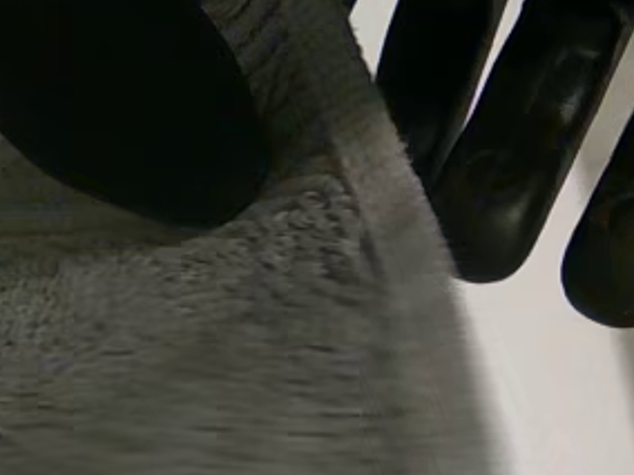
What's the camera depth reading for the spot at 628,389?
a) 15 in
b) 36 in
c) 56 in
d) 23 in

d)

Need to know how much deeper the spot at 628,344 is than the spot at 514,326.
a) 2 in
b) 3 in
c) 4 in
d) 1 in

c)

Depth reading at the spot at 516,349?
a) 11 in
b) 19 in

b)

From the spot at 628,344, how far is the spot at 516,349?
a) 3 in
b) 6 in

b)

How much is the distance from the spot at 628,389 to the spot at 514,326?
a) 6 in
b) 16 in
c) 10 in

a)

